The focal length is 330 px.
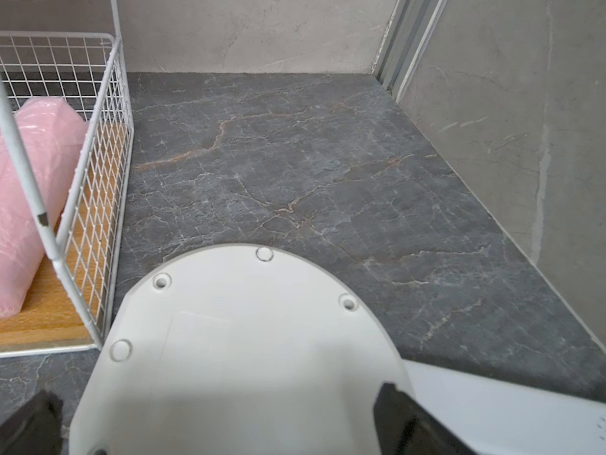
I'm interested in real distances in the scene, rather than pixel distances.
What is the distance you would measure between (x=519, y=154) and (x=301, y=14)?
264mm

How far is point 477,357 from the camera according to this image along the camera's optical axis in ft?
0.727

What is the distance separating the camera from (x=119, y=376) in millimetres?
113

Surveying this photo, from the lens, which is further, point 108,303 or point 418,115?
point 418,115

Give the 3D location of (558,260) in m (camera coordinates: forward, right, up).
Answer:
(0.337, 0.207, -0.025)

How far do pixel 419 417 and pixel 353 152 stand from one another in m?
0.266

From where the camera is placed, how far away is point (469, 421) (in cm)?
16.5

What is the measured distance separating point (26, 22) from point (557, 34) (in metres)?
0.504

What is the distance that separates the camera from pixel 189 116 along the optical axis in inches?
12.39

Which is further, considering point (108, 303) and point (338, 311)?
point (108, 303)

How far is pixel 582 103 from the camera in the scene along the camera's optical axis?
31.5 cm

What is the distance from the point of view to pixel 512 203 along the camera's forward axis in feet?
1.191

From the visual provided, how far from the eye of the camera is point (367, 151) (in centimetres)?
33.7

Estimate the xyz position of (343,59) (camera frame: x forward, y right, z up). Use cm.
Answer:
(45.2, 4.8, 20.7)

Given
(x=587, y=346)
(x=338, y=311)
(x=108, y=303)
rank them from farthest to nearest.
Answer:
(x=587, y=346), (x=108, y=303), (x=338, y=311)

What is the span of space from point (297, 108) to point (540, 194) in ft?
0.756

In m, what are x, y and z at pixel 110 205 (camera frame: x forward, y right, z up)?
(0.203, -0.132, 0.014)

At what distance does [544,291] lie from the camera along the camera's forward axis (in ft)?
0.884

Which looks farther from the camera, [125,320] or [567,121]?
[567,121]

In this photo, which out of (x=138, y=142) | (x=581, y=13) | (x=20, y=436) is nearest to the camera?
(x=20, y=436)

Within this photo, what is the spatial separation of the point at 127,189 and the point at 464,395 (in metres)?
0.236

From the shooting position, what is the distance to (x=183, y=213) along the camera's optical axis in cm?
23.4

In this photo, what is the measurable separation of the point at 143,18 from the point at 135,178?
0.207m
